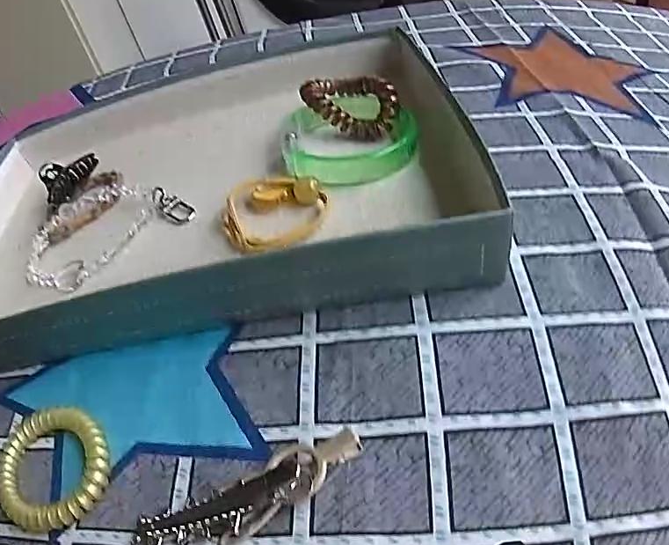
[request] how much further is the tray @ [268, 287] than the point at [101, 512] from the cam
In centimetres, please. Answer in a sentence.
[reply] The gap is 3.7 cm.
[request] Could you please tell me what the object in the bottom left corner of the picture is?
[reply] It is a shiny yellow-green coiled band, like a spiral hair tie or bracelet.
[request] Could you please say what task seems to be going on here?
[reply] Small accessories such as bracelets and hair ties seem to be being sorted into or out of an open box.
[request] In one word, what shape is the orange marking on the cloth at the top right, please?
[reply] Star
[request] So how far away from us is the checked desk @ [664, 410] in this picture? In centimetres, please. Answer in a sentence.
[reply] I'd say 15.7 cm.
